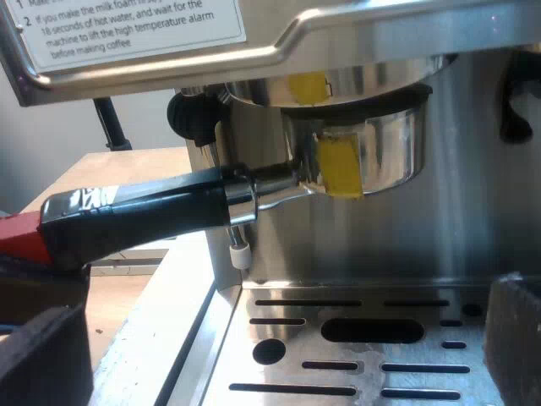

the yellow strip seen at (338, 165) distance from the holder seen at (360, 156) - 0.9 cm
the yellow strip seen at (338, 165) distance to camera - 20.1 cm
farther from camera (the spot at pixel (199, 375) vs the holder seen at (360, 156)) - The spot at pixel (199, 375)
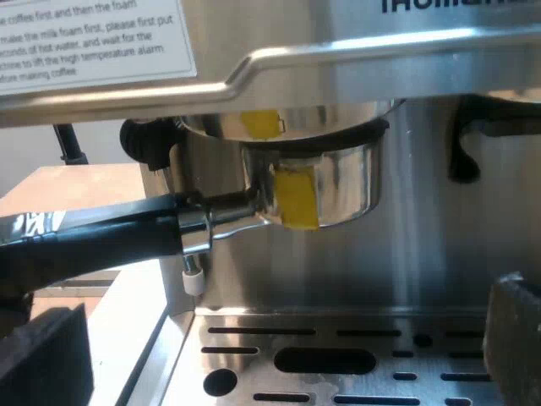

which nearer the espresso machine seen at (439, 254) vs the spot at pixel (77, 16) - The spot at pixel (77, 16)
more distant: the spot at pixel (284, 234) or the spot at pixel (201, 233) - The spot at pixel (284, 234)
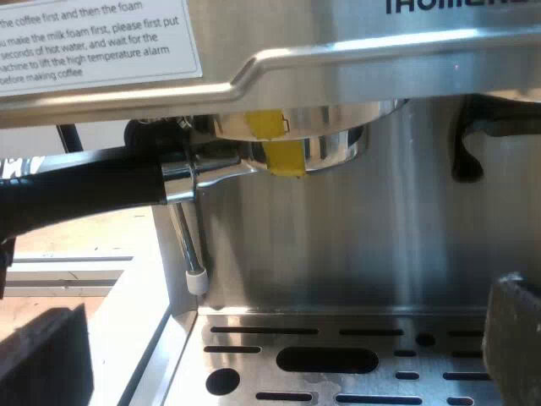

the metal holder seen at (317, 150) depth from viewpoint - 20.4 cm
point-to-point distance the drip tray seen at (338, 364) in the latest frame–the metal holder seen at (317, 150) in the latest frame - 13.6 cm
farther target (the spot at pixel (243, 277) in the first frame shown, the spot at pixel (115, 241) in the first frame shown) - The spot at pixel (243, 277) in the first frame shown
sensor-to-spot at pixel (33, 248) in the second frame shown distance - 18.8 cm
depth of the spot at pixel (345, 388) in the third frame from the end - 25.9 cm
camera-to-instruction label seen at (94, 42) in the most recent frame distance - 14.5 cm
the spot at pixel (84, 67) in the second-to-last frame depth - 14.7 cm
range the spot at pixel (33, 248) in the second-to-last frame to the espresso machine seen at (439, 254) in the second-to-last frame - 20.7 cm
